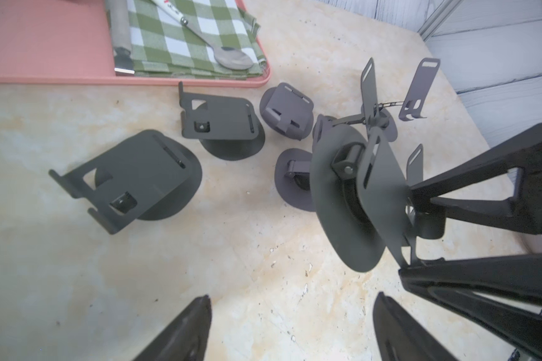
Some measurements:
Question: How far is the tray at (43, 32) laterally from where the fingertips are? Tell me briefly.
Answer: Close to 24 cm to the left.

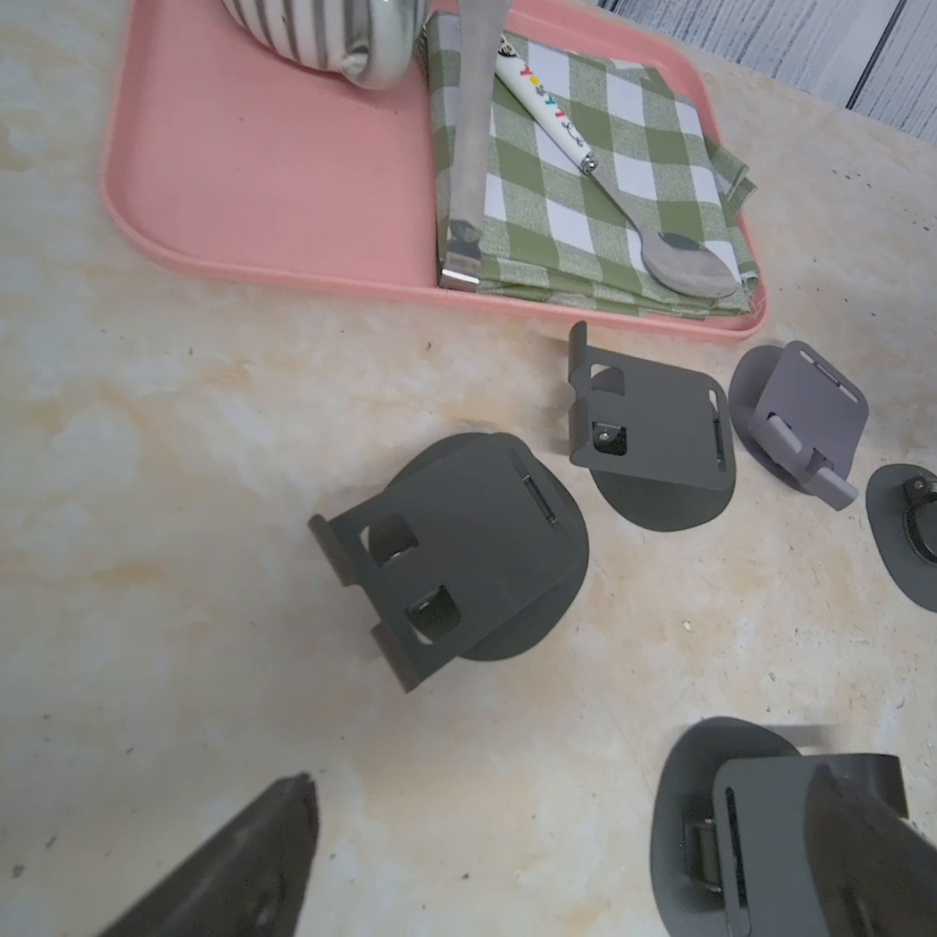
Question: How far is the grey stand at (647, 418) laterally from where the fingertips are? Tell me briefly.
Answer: Close to 4 cm to the right.

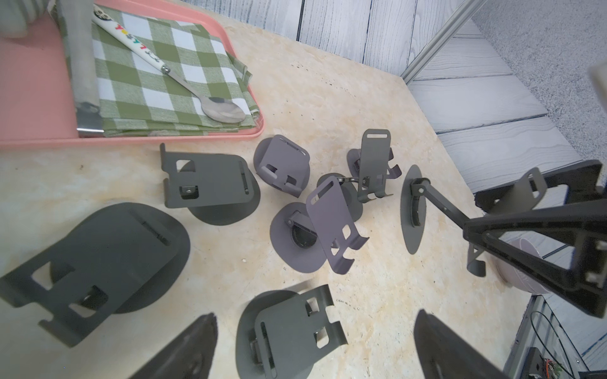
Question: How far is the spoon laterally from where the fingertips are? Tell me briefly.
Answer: Close to 11 cm to the left.

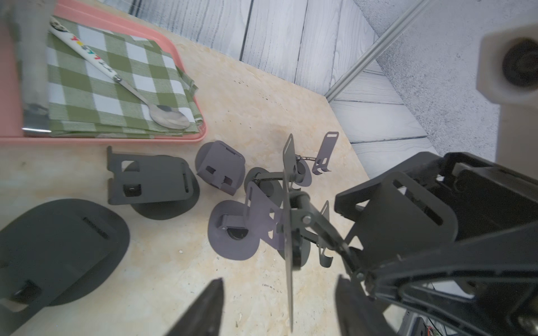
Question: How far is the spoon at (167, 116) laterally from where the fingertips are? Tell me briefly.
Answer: Close to 15 cm to the left.

